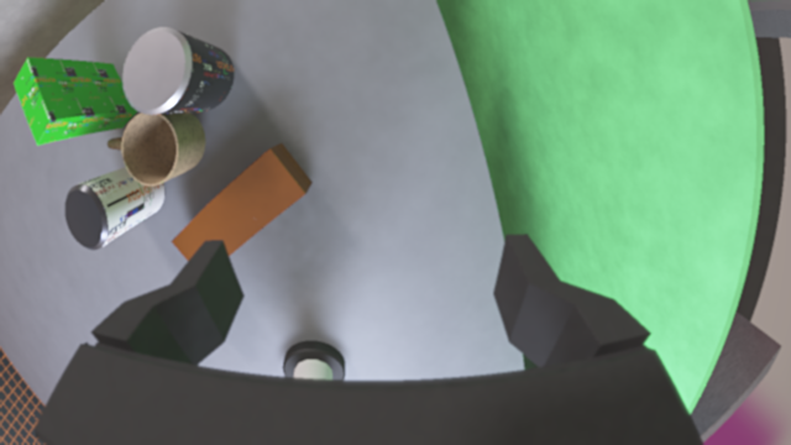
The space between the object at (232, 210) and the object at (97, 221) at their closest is 4.5cm.
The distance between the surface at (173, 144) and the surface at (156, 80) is 13.2cm.
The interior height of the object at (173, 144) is 6.4cm.
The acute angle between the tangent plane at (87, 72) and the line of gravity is 0 degrees.
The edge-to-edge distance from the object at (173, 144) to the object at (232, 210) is 4.6cm.
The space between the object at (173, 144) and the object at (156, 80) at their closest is 0.4cm.
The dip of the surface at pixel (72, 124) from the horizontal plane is 90 degrees.
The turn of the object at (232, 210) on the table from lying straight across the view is 35 degrees.
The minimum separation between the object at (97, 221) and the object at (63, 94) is 5.0cm.
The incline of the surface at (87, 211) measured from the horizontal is 0 degrees.
